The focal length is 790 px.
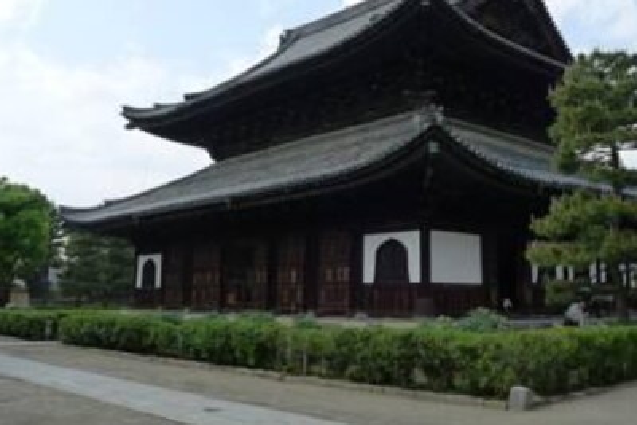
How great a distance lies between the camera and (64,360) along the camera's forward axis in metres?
22.1

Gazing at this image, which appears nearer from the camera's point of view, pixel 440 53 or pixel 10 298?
pixel 440 53

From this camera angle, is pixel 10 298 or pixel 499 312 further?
pixel 10 298

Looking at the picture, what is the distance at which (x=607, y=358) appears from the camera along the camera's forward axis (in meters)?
15.2

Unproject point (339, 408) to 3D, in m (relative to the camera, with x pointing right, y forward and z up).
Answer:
(0.37, 13.25, -3.28)

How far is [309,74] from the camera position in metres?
23.6

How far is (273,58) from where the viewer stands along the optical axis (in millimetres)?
32773

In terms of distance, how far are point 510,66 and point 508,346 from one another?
37.1 ft

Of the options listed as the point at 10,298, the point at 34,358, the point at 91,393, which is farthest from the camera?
the point at 10,298

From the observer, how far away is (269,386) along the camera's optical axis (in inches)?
645

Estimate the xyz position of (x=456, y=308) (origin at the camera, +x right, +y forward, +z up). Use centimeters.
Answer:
(332, 1884, -230)

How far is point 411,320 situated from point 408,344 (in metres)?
3.38

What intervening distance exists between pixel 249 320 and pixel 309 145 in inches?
285

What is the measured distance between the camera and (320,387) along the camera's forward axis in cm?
1601

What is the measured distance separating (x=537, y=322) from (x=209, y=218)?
36.5 feet

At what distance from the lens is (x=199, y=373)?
18816 millimetres

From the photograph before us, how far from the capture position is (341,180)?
18.3m

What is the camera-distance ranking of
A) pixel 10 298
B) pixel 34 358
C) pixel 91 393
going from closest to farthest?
pixel 91 393 < pixel 34 358 < pixel 10 298

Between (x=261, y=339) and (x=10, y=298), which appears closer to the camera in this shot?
(x=261, y=339)

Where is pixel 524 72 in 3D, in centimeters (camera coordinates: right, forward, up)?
(606, 2273, 412)

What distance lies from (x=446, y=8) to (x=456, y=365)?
9189 mm

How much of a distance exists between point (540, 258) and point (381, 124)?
23.0ft

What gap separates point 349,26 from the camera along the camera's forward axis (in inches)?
1215
